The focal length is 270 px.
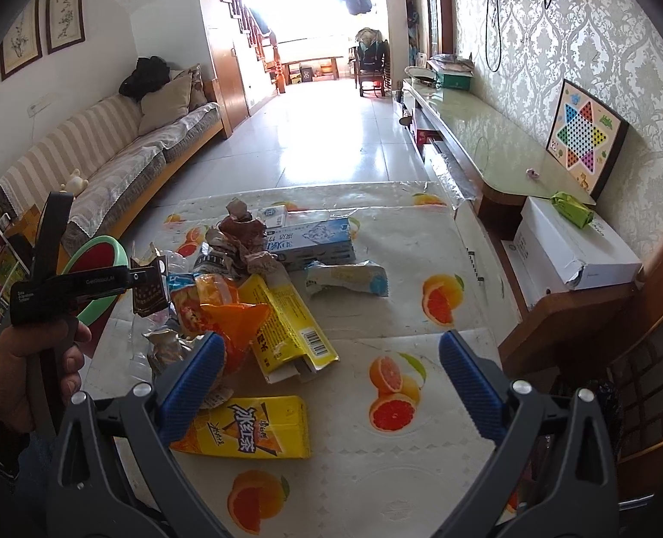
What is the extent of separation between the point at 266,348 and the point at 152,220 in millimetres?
1498

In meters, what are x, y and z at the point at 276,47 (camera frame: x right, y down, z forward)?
(-0.787, -3.141, 2.715)

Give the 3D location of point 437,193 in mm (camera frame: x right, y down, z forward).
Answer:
(182, -130, 417)

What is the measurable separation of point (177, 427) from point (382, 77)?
129.37 inches

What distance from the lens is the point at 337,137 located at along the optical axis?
172.3 cm

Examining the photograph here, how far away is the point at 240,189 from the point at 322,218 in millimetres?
1141

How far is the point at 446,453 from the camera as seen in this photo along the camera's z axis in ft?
0.57

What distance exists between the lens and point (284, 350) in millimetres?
213

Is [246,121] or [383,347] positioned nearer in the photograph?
[383,347]

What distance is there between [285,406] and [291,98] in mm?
3496

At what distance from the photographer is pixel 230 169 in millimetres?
1563

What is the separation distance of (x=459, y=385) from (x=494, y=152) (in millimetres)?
788

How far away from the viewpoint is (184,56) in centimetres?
144.9

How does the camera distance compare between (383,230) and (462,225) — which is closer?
(383,230)

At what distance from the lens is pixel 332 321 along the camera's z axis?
0.28 metres

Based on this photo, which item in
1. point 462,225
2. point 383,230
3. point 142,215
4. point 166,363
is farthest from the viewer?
point 142,215

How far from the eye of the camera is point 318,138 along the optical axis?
174.2 centimetres

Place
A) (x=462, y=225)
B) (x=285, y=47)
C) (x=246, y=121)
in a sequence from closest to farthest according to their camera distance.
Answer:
(x=462, y=225) → (x=246, y=121) → (x=285, y=47)

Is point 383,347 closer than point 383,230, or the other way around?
point 383,347

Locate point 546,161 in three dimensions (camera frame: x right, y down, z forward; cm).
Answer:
(68.0, -32.9, 57.5)

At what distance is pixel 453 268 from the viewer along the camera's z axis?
0.31m

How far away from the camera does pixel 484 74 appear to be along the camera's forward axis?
96.6 centimetres

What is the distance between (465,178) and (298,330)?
2.484 feet
